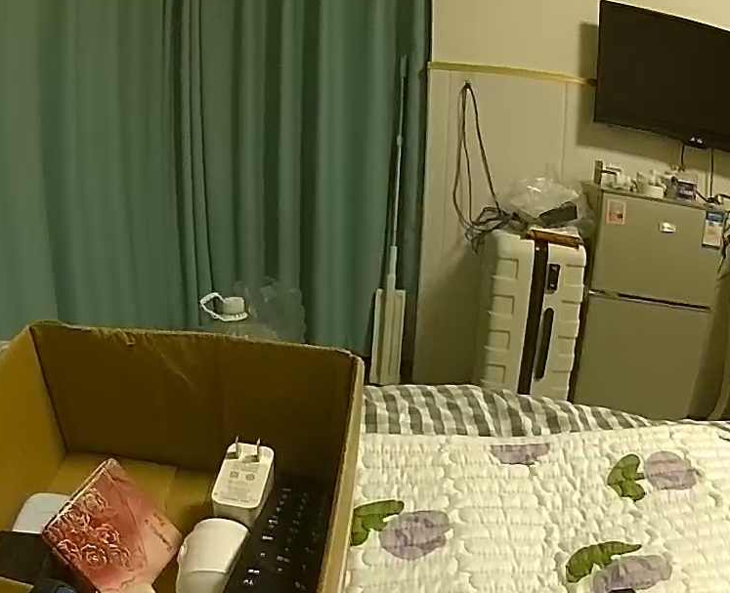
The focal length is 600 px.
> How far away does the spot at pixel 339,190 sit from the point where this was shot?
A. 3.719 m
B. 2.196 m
B. 2.196 m
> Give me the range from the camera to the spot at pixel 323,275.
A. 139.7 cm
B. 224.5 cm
B. 224.5 cm
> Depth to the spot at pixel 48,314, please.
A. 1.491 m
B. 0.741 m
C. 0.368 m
A. 1.491 m
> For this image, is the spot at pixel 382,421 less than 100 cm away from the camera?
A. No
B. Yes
B. Yes
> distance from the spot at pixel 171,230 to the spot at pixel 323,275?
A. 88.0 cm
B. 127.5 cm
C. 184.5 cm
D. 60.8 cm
D. 60.8 cm
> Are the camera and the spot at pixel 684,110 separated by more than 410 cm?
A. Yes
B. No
B. No
